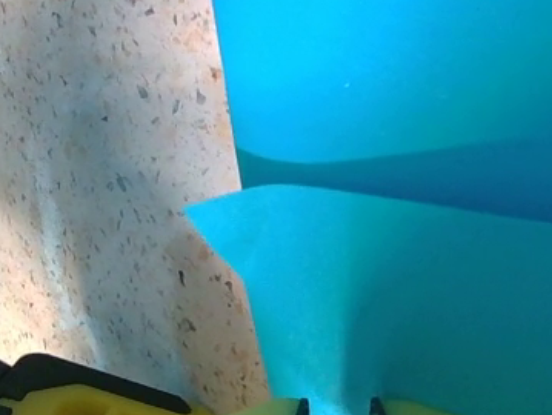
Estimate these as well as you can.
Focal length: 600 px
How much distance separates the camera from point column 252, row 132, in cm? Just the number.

11.0

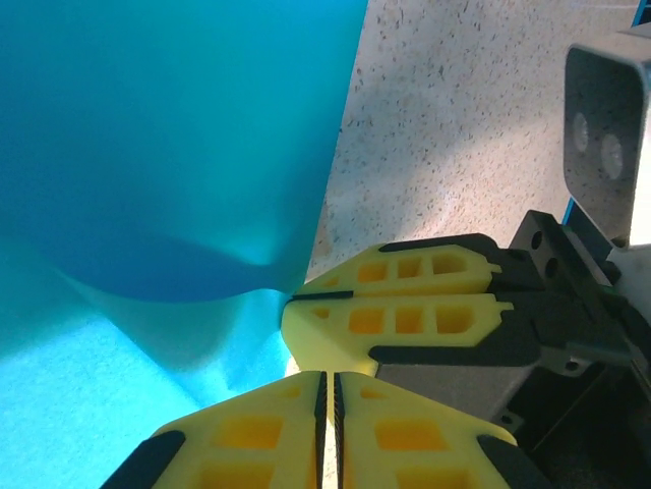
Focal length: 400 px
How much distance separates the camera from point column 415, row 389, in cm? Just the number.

9.9

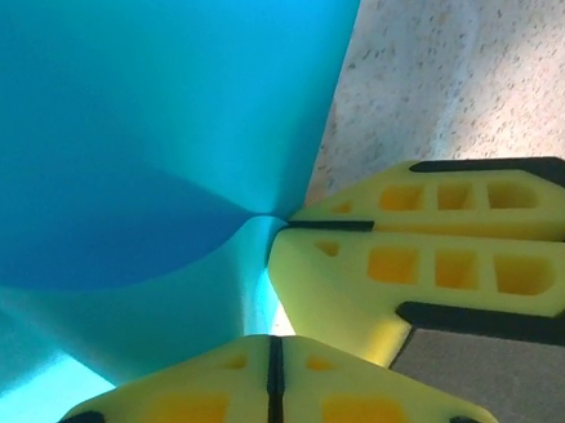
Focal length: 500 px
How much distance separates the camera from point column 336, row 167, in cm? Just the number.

13.1

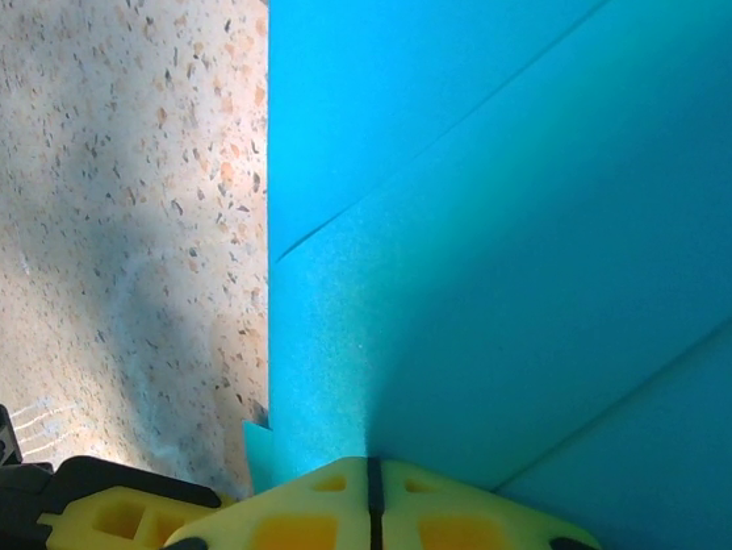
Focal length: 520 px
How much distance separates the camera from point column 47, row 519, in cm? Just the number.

11.0

